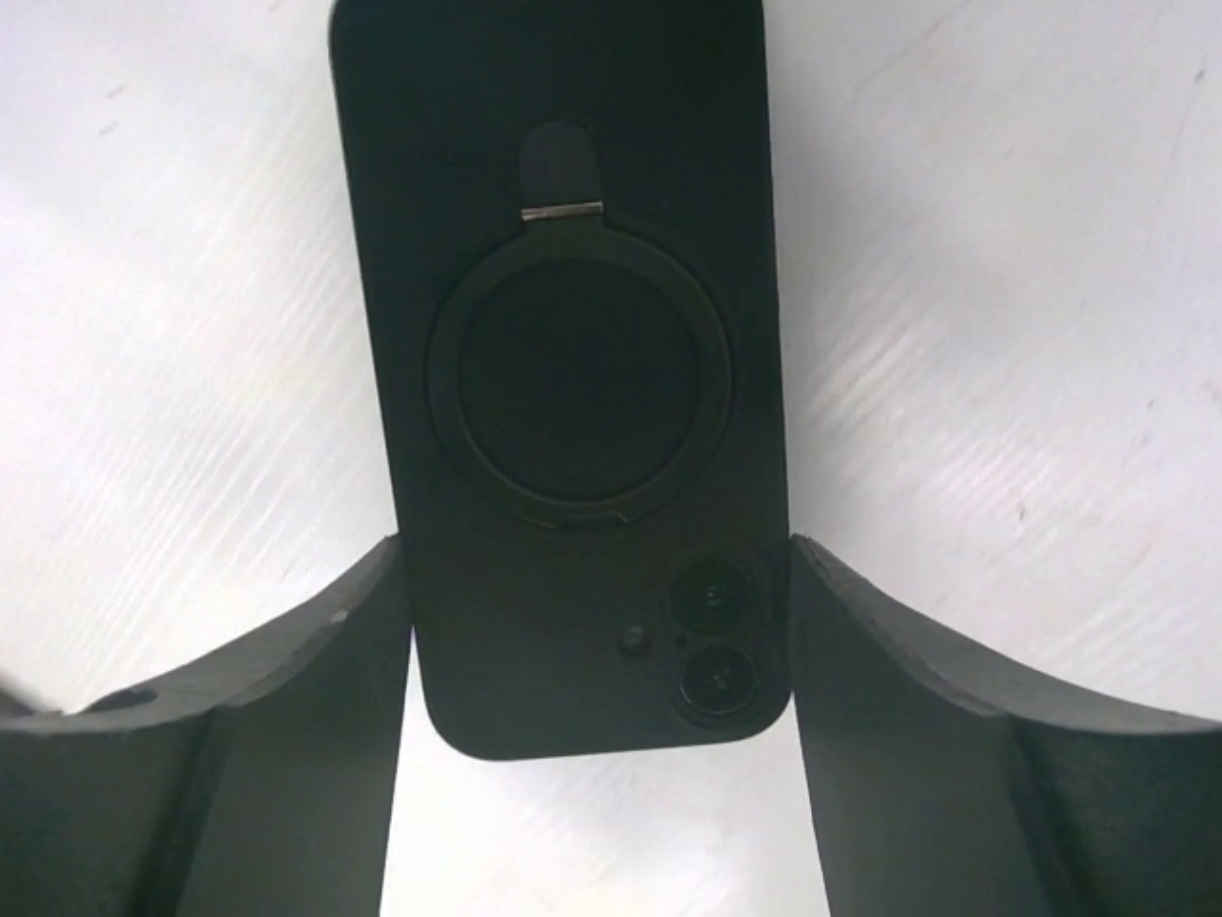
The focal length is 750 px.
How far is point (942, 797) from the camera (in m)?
0.07
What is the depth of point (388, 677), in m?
0.12
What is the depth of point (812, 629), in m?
0.12
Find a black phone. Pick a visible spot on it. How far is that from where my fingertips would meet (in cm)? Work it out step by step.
Where the fingertips would meet: at (606, 556), depth: about 14.9 cm
Black phone: at (558, 157), depth: about 12.3 cm
Ahead = object depth - fingertip depth = 12.3 - 14.9 = -2.6 cm
Right of the fingertips: about -0.8 cm
Down from the fingertips: about -6.9 cm
Straight-line distance = sqrt(ahead^2 + right^2 + down^2) = sqrt((-2.6)^2 + (-0.8)^2 + (-6.9)^2) = 7.4 cm
